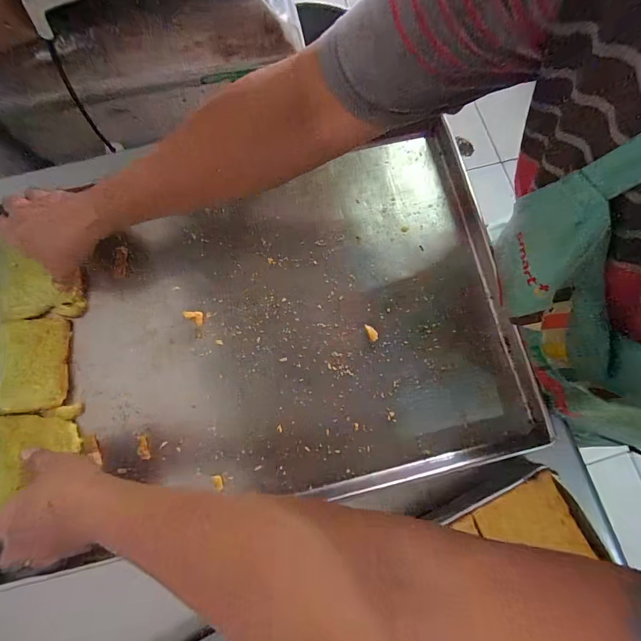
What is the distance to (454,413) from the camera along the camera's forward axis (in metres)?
0.41

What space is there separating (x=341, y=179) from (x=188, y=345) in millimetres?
277

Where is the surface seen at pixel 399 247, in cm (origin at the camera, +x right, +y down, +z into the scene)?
(9.7, -9.2, 43.1)

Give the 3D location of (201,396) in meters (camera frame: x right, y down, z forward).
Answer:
(-0.137, 0.085, 0.386)

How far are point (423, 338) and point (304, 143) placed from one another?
10.35 inches

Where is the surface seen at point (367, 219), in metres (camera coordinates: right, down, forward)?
(0.058, -0.130, 0.432)

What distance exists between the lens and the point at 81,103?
0.55 m

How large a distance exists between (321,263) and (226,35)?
1.437ft

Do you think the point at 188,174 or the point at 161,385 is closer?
the point at 188,174

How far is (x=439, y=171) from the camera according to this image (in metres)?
0.45

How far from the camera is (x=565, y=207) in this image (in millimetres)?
234

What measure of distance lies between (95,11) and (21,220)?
35.6 centimetres

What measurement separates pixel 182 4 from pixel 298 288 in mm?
454

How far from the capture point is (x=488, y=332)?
42.8cm

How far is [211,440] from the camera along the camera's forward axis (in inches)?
15.01

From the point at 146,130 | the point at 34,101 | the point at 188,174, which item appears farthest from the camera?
the point at 146,130

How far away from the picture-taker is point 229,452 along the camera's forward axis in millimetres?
380

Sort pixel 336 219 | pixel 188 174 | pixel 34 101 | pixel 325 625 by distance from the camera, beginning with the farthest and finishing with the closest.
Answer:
pixel 34 101, pixel 336 219, pixel 188 174, pixel 325 625

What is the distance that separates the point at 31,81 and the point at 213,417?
63.1 centimetres

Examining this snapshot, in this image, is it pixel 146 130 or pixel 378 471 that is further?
pixel 146 130

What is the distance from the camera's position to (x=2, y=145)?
57.0 centimetres

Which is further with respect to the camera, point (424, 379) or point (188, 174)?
point (424, 379)

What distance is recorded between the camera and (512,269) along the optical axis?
34.3cm
